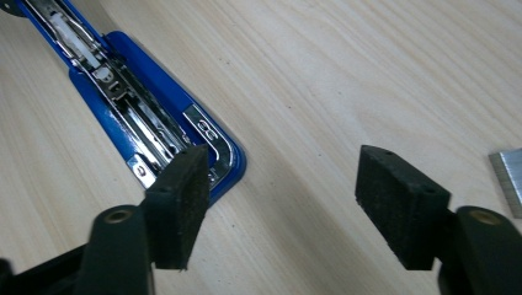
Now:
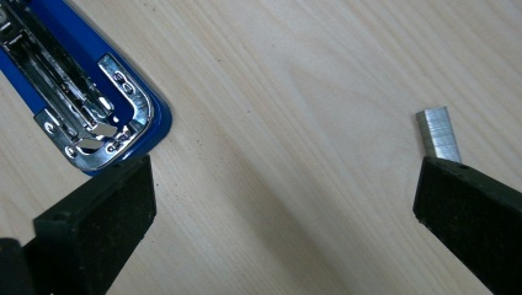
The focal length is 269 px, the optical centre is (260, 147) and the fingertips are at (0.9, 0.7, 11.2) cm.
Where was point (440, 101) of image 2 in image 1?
[512, 143]
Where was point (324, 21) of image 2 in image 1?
[387, 69]
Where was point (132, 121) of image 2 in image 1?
[215, 165]
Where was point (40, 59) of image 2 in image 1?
[139, 111]
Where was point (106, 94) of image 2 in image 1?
[193, 140]
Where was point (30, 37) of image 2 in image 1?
[130, 93]
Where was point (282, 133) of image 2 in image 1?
[353, 175]
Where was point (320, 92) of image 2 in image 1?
[389, 136]
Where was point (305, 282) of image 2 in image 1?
out of view
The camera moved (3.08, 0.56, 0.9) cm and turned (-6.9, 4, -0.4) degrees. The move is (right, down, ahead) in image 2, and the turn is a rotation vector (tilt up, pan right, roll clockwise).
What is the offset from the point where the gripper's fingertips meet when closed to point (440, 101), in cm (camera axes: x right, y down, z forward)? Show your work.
In image 1: (512, 143)
Lens distortion: small
With the camera's turn undone = (512, 143) rotated by (6.9, -4, 0.4) degrees = (481, 113)
Disparity in x = 481 - 440 = 41 px
Pixels from centre = 481 - 260 = 221 px
Depth = (focal length * move right - pixels from centre * move ahead) / disparity = (269 * 3.08 - 221 * 0.9) / 41 = (828.52 - 198.9) / 41 = 629.62 / 41 = 15.4 cm
Right of the camera = (x - centre x) * depth / focal length = (440 - 260) * 15.4 / 269 = 10.3 cm
Down from the camera = (y - centre y) * depth / focal length = (101 - 147) * 15.4 / 269 = -2.6 cm
Offset = (right, down, depth) - fingertips = (10.3, -2.6, 15.4) - (0.9, 0.7, 11.2) = (9.4, -3.3, 4.2) cm
Between the fingers? no
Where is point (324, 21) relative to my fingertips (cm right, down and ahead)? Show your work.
In image 1: (387, 69)
Lens distortion: small
With the camera's turn undone = (387, 69) rotated by (6.9, -4, 0.4) degrees = (370, 36)
Disparity in x = 370 - 324 = 46 px
Pixels from centre = 370 - 260 = 110 px
Depth = (focal length * move right - pixels from centre * move ahead) / disparity = (269 * 3.08 - 110 * 0.9) / 46 = (828.52 - 99) / 46 = 729.52 / 46 = 15.9 cm
Right of the camera = (x - centre x) * depth / focal length = (324 - 260) * 15.9 / 269 = 3.8 cm
Down from the camera = (y - centre y) * depth / focal length = (21 - 147) * 15.9 / 269 = -7.4 cm
Offset = (right, down, depth) - fingertips = (3.8, -7.4, 15.9) - (0.9, 0.7, 11.2) = (2.9, -8.1, 4.7) cm
Between the fingers? no
